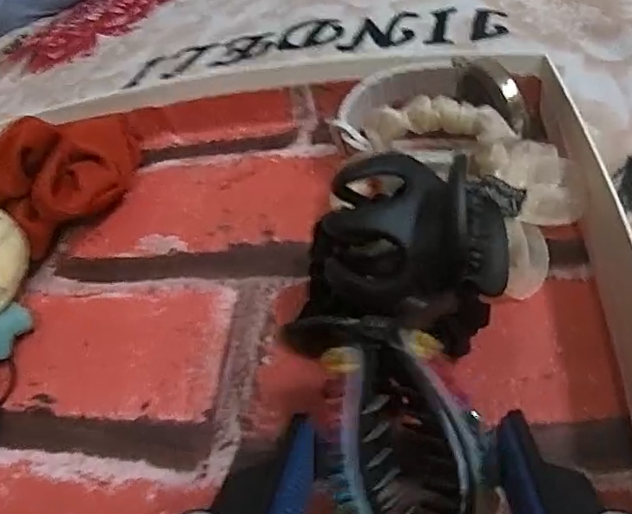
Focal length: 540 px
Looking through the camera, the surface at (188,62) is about 368 mm away.
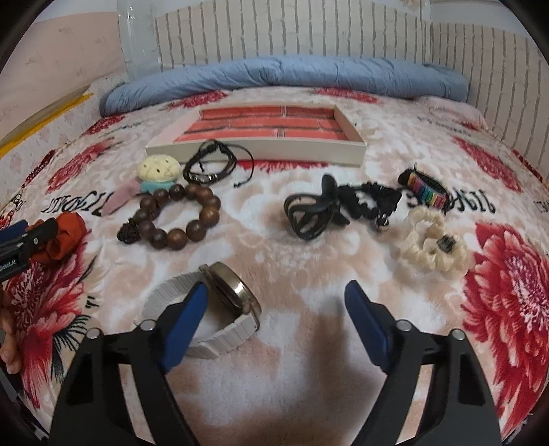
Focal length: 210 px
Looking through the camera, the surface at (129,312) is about 123 mm away.
